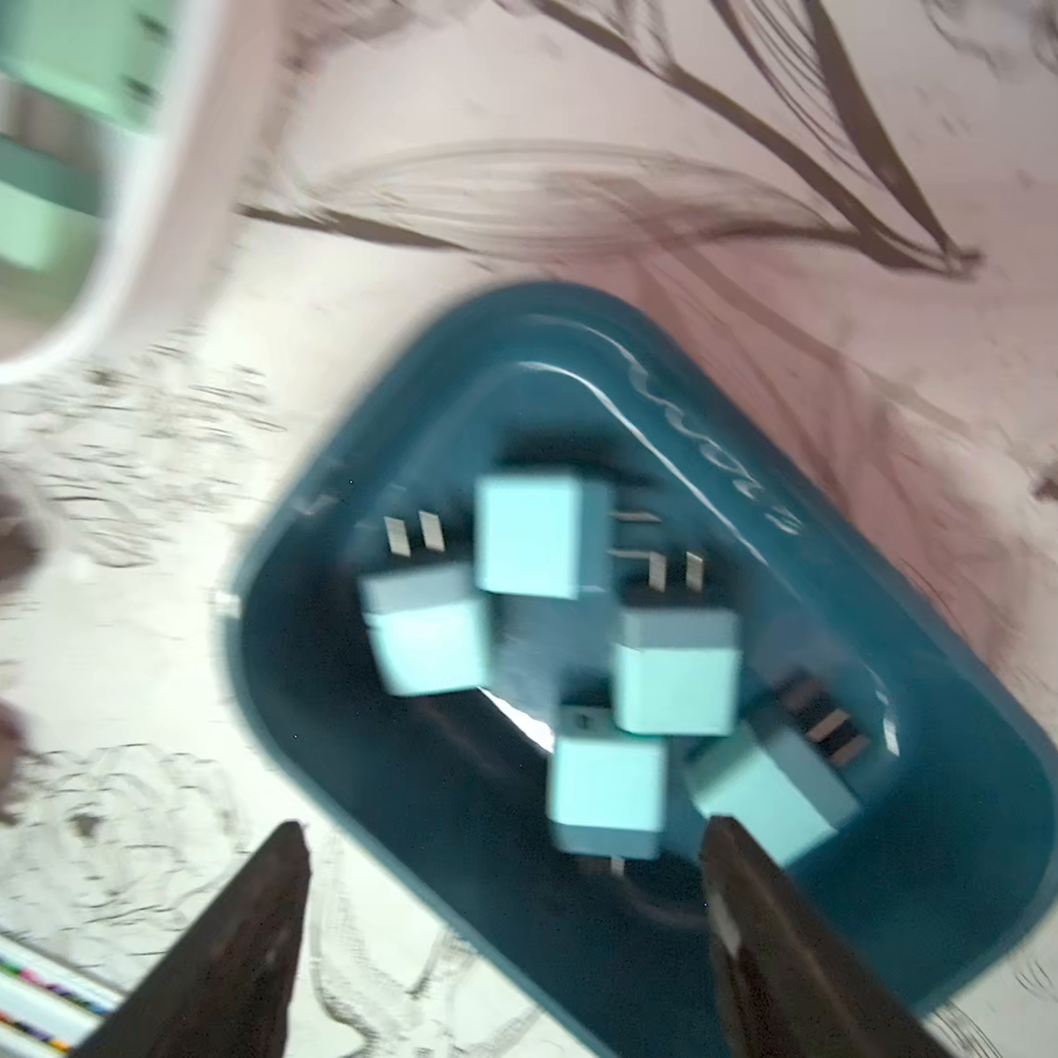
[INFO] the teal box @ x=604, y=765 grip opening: 4.4 cm
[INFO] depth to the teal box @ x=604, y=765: 22.3 cm
